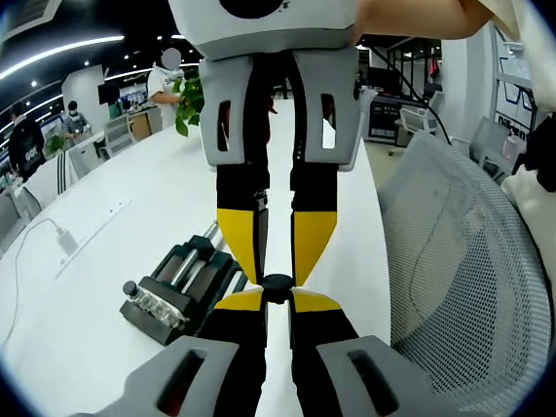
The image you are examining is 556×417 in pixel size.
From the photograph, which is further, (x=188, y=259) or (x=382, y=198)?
(x=382, y=198)

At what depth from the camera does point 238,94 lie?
0.312 feet

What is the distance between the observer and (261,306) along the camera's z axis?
89mm

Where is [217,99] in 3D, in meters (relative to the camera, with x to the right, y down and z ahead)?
(-0.033, -0.059, 0.097)

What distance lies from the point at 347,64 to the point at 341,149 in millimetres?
45

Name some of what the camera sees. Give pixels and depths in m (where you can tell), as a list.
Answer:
- mesh chair [461,268]
- small dark rubber stopper [278,284]: 0.115 m

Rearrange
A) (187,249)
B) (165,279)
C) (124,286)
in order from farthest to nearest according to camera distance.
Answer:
(187,249)
(165,279)
(124,286)

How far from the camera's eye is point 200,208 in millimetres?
399

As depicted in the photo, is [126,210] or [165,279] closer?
[165,279]

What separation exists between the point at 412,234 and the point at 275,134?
0.63m

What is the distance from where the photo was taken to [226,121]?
10.2 cm

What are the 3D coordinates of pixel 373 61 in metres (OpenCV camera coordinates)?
(2.353, -3.528, 3.666)

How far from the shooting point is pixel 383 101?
82.44 inches

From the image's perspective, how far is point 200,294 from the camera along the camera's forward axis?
0.687ft

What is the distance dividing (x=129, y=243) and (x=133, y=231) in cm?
3.4

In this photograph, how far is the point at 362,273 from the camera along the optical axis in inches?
9.92

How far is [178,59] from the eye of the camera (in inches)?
46.98

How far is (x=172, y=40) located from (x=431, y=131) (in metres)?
5.76
